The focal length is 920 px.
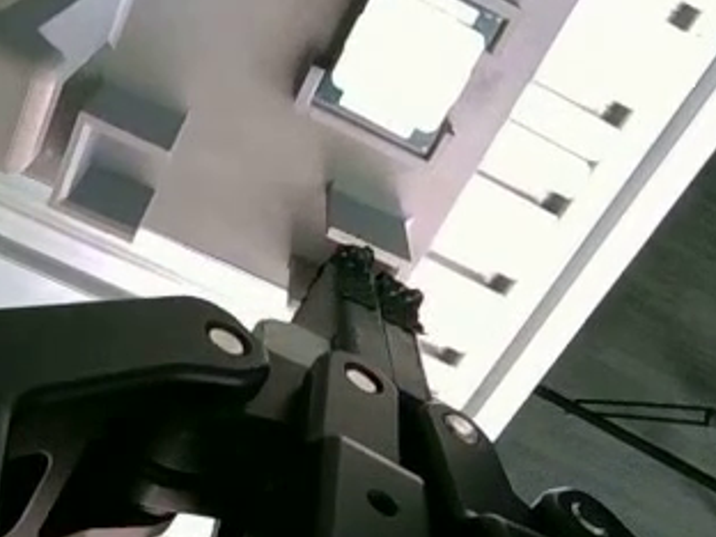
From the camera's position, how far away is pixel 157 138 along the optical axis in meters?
0.32

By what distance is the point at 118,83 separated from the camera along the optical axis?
1.118 ft

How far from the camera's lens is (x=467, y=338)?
1.310 ft

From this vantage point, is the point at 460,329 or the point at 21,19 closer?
the point at 21,19

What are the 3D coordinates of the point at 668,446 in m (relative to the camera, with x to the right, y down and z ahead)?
(0.463, 0.266, 1.372)

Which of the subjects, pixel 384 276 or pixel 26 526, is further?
pixel 384 276

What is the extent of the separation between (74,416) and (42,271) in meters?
0.31

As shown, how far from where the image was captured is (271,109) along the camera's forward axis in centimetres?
34.7

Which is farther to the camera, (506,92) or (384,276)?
(506,92)

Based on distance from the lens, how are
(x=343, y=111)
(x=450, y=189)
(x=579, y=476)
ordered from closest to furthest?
(x=343, y=111) < (x=450, y=189) < (x=579, y=476)

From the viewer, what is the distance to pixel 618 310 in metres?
1.36

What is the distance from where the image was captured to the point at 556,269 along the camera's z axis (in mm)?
386

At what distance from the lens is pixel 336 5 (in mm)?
332

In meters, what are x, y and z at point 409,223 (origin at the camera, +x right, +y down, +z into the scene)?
(0.020, -0.017, 0.368)

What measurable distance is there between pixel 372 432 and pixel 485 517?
1.7 centimetres

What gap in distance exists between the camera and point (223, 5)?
331mm

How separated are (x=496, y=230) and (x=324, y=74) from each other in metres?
0.10

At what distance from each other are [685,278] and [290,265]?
3.577 ft

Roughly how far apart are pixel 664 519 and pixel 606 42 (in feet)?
4.35

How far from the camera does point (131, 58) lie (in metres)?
0.34

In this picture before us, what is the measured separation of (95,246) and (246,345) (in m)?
0.28

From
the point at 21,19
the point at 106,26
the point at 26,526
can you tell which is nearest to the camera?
the point at 26,526

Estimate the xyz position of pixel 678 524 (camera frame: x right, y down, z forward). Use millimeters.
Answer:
(530, 424, 1509)
